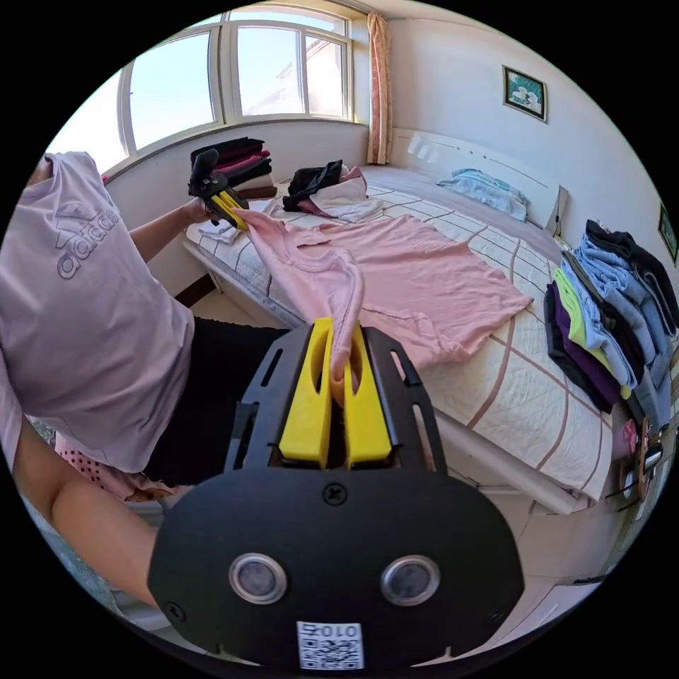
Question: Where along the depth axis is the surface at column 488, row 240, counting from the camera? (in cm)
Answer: 58.3

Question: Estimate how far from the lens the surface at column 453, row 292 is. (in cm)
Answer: 37.3

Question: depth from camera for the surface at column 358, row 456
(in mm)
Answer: 60

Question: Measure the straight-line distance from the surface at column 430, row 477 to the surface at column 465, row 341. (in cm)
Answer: 31.5

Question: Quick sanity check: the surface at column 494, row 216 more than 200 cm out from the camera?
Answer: no

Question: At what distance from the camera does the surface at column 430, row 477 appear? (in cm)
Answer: 4.7

